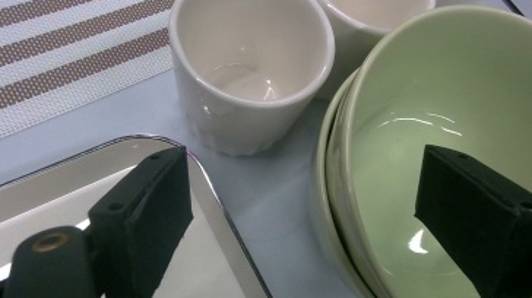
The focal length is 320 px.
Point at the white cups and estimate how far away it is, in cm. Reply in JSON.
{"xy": [252, 65], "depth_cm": 17.9}
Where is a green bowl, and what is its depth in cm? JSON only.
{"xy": [494, 114], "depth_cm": 14.7}
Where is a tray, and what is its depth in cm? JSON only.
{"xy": [205, 189], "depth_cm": 14.2}
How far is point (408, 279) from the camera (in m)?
0.137
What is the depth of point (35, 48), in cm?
16.7
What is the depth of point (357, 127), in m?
0.146
